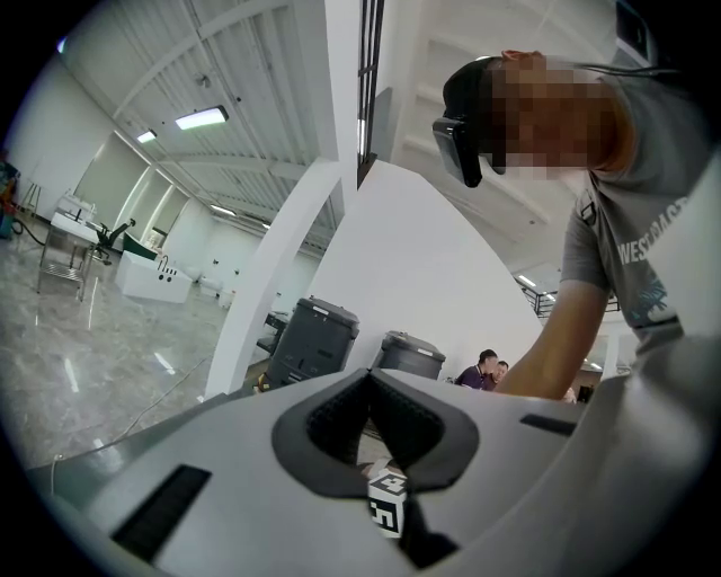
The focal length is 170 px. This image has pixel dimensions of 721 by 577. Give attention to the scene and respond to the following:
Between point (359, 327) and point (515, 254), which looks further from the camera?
point (515, 254)

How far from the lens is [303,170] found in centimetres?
195.8

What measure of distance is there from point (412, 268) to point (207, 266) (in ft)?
23.267

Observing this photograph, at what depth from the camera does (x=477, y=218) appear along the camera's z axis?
5.516 m

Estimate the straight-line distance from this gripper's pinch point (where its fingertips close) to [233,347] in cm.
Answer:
147.5

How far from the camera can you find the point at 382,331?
210.3 centimetres

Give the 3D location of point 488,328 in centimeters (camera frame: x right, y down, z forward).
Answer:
(190.2, 57.6, 221.7)

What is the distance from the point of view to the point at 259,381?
1.245 metres

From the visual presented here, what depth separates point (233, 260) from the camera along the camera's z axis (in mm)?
5216

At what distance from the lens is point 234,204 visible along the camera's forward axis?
3.836m

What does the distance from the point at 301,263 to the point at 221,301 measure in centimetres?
287.4

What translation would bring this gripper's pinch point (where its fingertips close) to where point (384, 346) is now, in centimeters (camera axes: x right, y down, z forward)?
(18.9, 44.6, 136.1)

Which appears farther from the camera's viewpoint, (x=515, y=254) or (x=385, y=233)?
(x=515, y=254)

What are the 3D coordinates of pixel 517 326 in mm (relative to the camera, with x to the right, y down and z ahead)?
(2598, 600, 2254)

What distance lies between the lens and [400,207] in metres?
2.440

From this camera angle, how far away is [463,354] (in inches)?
84.17

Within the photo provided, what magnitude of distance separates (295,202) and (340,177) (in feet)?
2.134

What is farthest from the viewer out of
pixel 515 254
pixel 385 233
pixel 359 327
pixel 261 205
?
pixel 515 254

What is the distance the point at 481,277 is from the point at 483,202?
4.390 m

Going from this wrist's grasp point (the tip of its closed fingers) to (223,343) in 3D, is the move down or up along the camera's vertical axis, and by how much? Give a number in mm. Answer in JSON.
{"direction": "down", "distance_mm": 366}

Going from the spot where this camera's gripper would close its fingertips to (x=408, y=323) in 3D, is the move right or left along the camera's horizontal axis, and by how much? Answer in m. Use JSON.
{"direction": "right", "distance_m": 0.584}

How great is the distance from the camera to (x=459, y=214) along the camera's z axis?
2474mm

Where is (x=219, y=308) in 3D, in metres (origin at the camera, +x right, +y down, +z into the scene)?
(-4.499, 0.556, 4.432)

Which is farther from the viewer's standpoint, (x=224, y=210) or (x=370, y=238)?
(x=224, y=210)

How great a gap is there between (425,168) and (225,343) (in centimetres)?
645.3

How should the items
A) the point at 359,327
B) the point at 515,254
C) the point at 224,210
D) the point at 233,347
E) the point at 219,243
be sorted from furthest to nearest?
the point at 515,254 → the point at 219,243 → the point at 224,210 → the point at 359,327 → the point at 233,347

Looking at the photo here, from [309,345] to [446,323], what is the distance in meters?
1.811
